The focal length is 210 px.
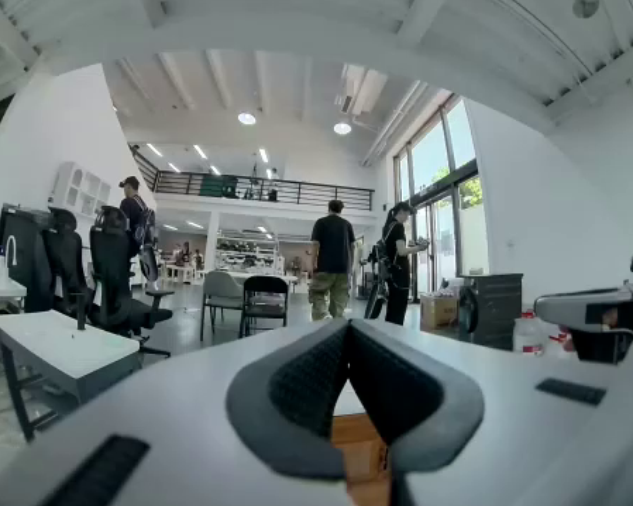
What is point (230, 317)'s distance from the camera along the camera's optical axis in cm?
314.0

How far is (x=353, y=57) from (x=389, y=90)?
4.348 metres

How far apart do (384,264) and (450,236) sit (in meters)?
2.448

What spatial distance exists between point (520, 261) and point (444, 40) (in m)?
2.497

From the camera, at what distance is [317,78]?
14.183 ft

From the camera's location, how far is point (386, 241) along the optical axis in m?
2.057

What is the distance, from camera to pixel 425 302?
293.8cm

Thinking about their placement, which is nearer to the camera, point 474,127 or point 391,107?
point 474,127

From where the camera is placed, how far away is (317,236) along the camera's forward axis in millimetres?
2550

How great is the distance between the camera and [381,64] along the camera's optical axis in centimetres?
104.7

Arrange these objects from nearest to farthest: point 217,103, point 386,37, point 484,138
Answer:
point 386,37 < point 484,138 < point 217,103

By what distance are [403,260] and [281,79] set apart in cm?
554.5

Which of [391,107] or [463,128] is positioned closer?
[463,128]

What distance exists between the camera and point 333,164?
6.654 m

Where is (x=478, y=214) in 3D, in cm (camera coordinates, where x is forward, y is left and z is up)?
(286.9, -266.7, 56.0)

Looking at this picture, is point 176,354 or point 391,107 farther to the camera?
point 391,107

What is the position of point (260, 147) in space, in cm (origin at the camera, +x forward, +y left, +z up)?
(629.5, 190.0, 335.1)

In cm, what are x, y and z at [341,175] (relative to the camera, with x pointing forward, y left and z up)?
(668.1, -81.2, 256.9)

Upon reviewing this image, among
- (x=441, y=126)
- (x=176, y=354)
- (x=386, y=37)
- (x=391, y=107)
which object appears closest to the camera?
(x=386, y=37)

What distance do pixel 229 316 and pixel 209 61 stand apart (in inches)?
231.30

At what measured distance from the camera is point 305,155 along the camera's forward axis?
6531 millimetres

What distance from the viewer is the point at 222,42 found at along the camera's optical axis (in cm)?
96.6

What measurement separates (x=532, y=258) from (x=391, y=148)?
4.924 m
